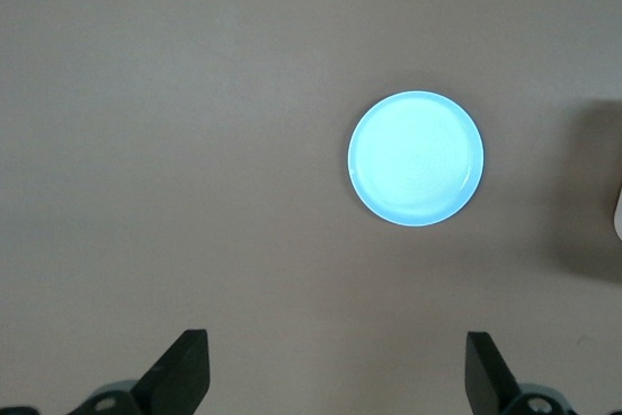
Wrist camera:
How wide is the light blue plate, so I know how far to open the claw? Use m. -> 0.186 metres wide.
Please tell me the depth of the light blue plate as seen from the camera. Use m. -> Depth: 0.610 metres.
